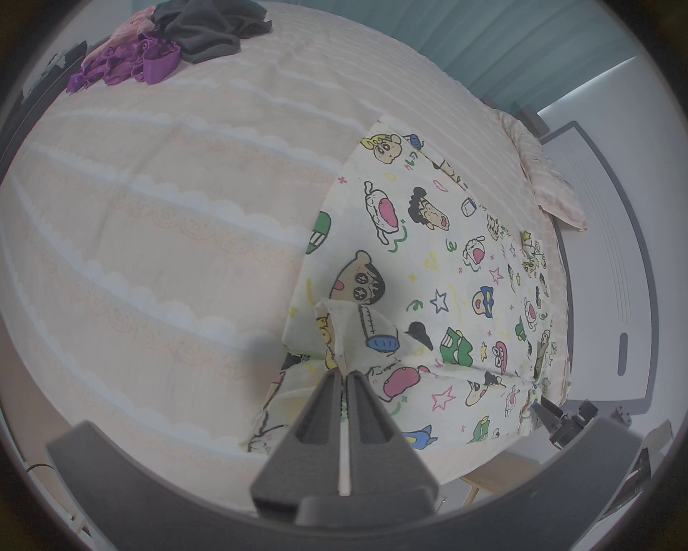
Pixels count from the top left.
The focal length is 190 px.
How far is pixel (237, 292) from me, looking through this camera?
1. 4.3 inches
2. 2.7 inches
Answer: 1.
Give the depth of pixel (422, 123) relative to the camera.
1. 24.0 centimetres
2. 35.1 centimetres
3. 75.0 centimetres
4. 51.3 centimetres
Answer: 1.
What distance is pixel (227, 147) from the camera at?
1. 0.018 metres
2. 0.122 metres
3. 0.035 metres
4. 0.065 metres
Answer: 2.
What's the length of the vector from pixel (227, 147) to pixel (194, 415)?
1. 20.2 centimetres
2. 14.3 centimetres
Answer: 1.
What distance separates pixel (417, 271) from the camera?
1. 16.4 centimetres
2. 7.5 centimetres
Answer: 1.
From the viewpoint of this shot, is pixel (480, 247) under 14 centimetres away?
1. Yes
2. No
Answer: 2.
